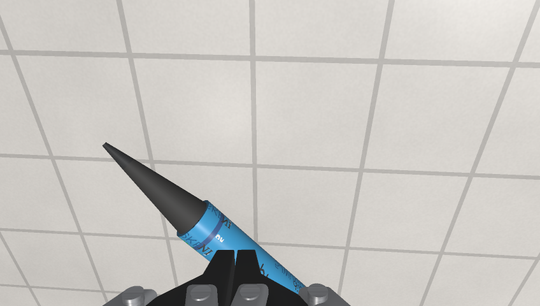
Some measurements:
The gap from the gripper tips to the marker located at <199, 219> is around 2.2 cm.
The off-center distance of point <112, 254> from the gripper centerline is 5.2 cm to the left.
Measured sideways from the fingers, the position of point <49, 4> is 4.6 cm to the left.
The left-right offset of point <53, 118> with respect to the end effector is 5.6 cm to the left.
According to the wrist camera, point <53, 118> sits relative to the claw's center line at 4.8 cm up.
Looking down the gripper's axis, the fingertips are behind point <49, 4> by 0.6 cm.
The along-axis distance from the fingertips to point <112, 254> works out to 2.7 cm.
